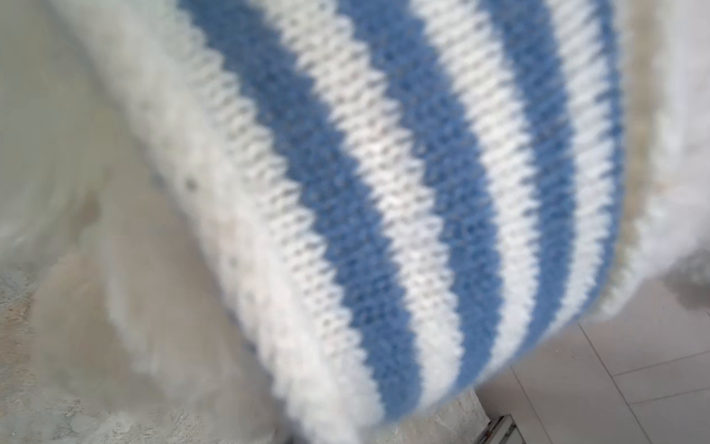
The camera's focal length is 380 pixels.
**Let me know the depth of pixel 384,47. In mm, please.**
49 millimeters

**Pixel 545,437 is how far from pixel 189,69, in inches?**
30 inches

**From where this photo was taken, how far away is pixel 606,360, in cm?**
59 centimeters

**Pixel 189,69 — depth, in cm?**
4 centimeters

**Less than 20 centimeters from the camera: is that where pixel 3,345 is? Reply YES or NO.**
NO

